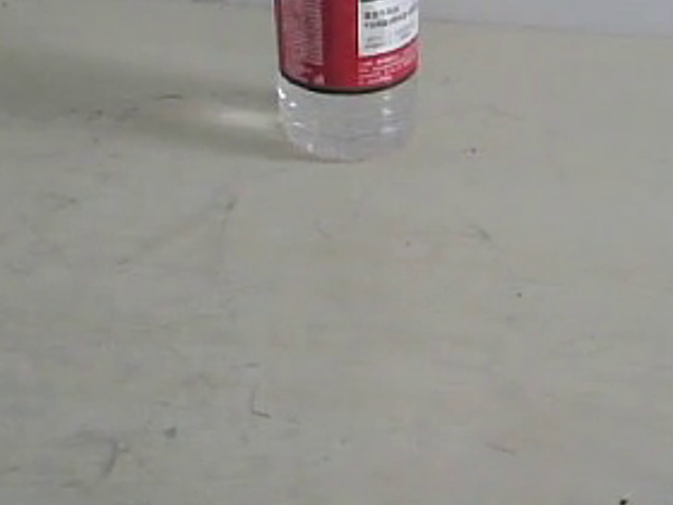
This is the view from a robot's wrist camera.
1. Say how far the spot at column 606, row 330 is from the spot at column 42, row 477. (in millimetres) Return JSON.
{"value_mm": 205}
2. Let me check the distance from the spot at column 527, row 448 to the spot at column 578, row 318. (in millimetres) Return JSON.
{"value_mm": 76}
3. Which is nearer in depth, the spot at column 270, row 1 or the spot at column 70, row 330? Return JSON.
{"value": "spot at column 70, row 330"}
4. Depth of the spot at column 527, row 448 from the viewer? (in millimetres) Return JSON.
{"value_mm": 387}
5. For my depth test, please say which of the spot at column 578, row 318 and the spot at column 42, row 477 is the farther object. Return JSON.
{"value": "spot at column 578, row 318"}
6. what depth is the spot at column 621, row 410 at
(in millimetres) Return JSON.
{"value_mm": 401}
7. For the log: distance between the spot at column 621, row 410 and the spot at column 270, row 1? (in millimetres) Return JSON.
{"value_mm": 378}
